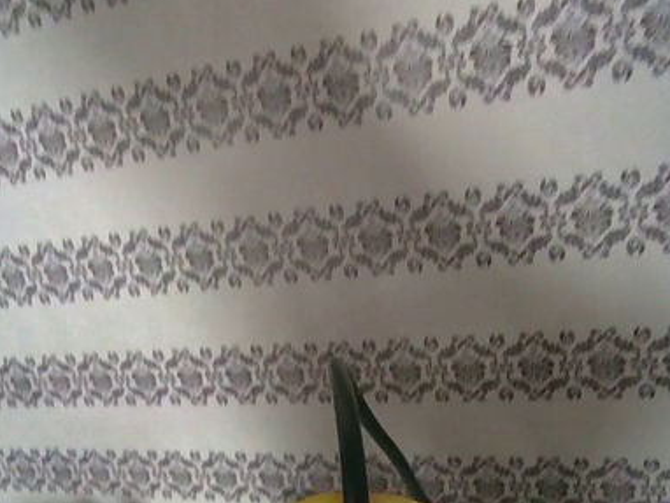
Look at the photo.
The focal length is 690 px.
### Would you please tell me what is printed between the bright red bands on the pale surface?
The bands are actually grey, with plain space between.

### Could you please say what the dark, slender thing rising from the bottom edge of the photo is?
It appears to be part of the gripper holding or carrying the camera, though I can't be fully certain.

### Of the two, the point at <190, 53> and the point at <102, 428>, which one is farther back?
point at <102, 428>

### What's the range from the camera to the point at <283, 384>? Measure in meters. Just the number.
0.696

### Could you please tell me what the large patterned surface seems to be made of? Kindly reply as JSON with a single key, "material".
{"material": "fabric or paper"}

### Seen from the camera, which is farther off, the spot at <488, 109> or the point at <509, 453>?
point at <509, 453>

